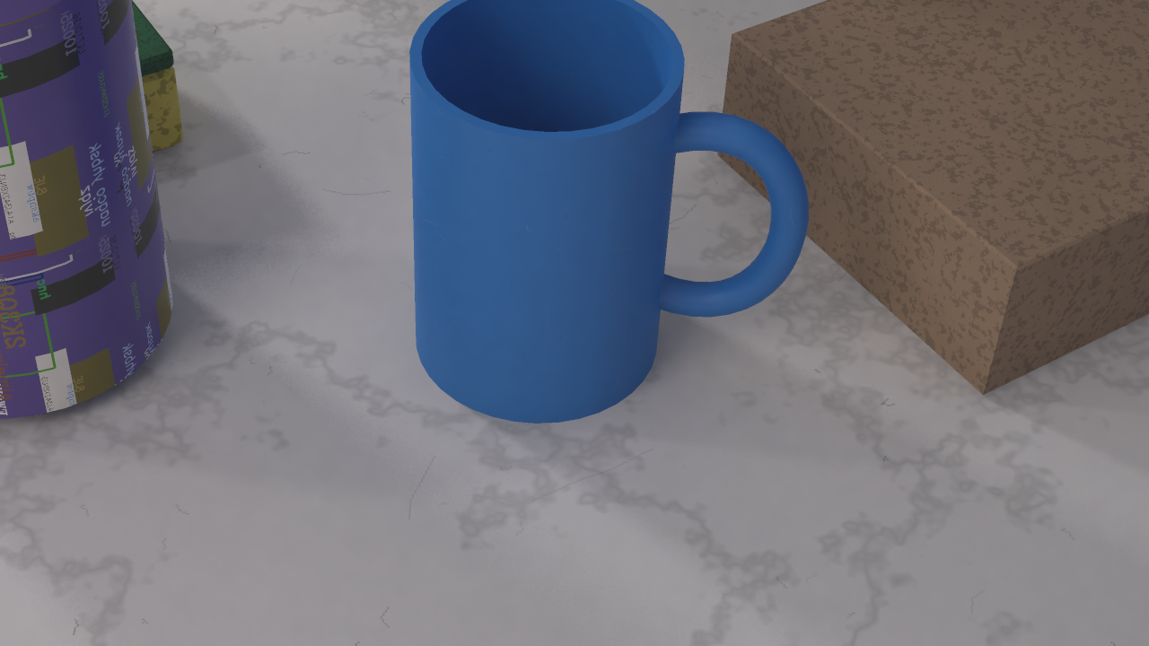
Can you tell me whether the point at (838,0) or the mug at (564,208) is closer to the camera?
mug at (564,208)
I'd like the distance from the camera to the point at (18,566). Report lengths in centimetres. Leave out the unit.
47.7
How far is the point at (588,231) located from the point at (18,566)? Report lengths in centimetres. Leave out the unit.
16.6
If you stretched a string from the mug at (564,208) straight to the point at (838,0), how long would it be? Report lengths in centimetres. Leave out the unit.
16.7
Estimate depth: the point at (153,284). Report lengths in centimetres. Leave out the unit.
51.6
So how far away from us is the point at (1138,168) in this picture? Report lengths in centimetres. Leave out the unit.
53.6
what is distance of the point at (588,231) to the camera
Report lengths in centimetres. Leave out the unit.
47.6
